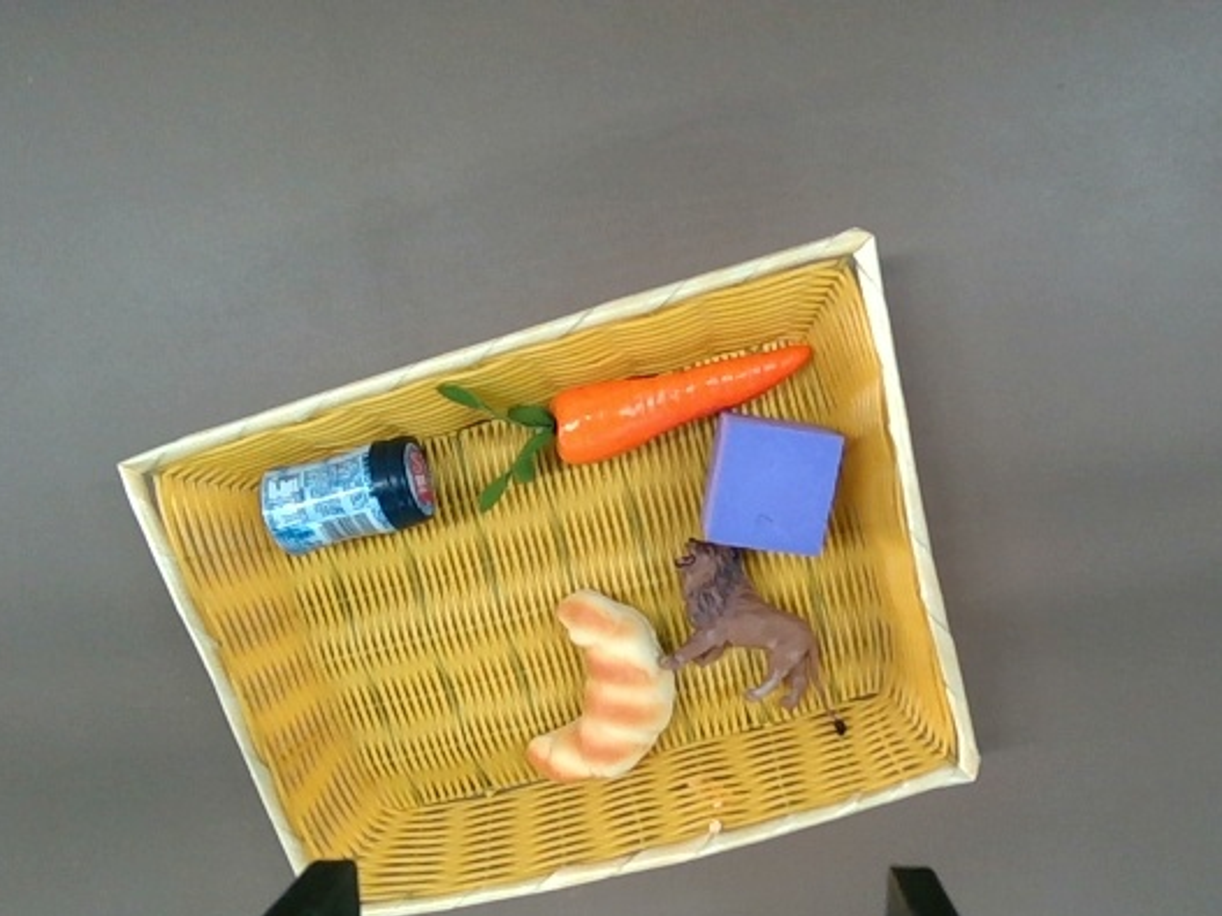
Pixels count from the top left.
I want to know how far the yellow basket is from the camera. Measure in cm. Reply in plain English.
=> As far as I can tell, the yellow basket is 53.2 cm from the camera.
Estimate the yellow basket's real width, not how big it looks in the image. Measure in cm. Reply in plain English.
=> The yellow basket measures 38.3 cm across.
